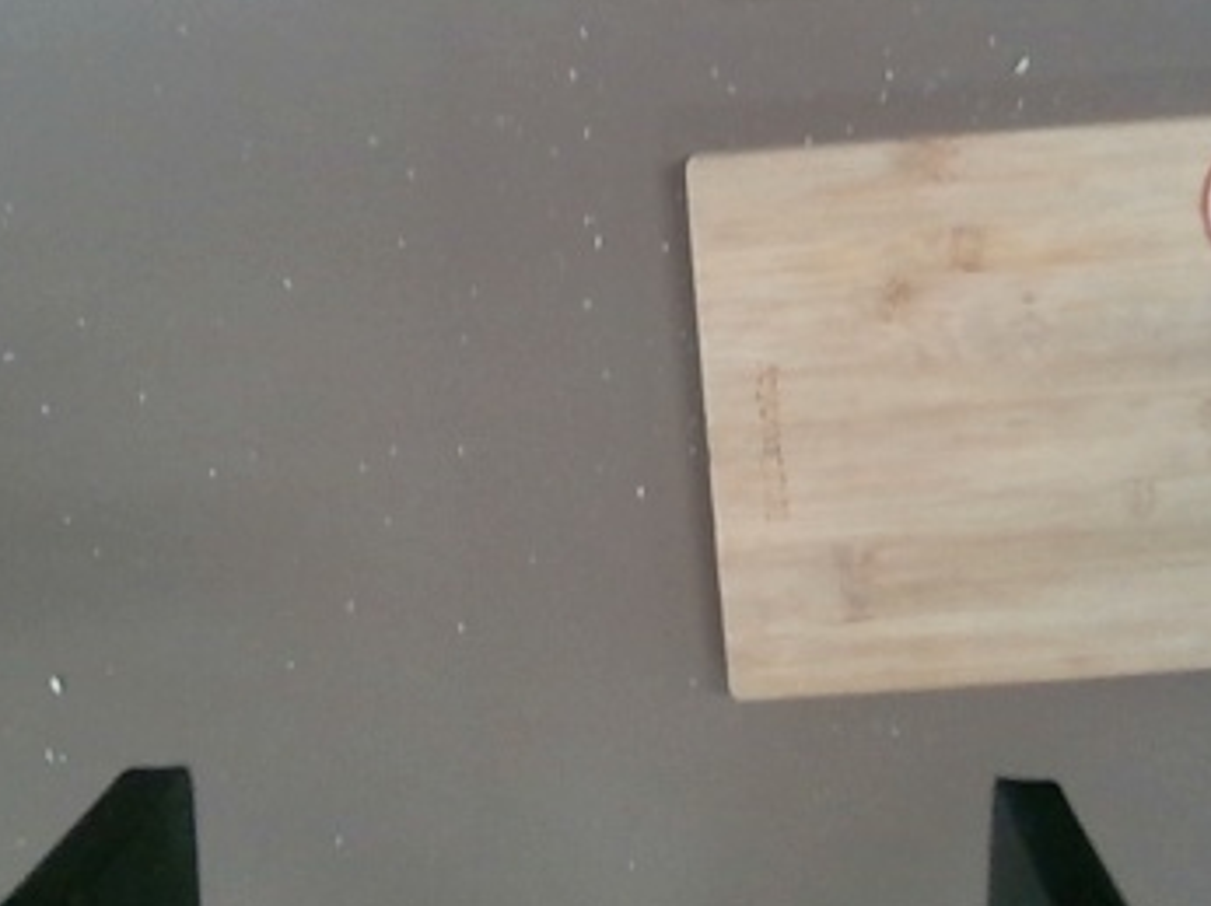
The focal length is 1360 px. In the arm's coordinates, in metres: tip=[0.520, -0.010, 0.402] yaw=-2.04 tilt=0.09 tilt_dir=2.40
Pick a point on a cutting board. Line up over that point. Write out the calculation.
Cutting board: pixel (992, 470)
Where the gripper would land: (684, 259)
Offset right in the picture ≈ 0.128 m
Offset up in the picture ≈ -0.087 m
Picture right, in the arm's axes = (cos(yaw), sin(yaw)) = (cos(-2.04), sin(-2.04)) = (-0.452, -0.892)
Picture up, in the arm's axes = (-sin(yaw), cos(yaw)) = (0.892, -0.452)
Move = offset right · picture right + offset up · picture up = 0.128 · (-0.452, -0.892) + (-0.087) · (0.892, -0.452) = (-0.135, -0.075) m
Goal = tip + move = (0.520, -0.010) + (-0.135, -0.075) = (0.385, -0.085) m
Length of the move = √((-0.135)² + (-0.075)²) = 0.154 m
Lined up to begin with (within 0.02 m)? 0.154 ≥ 0.02, so no
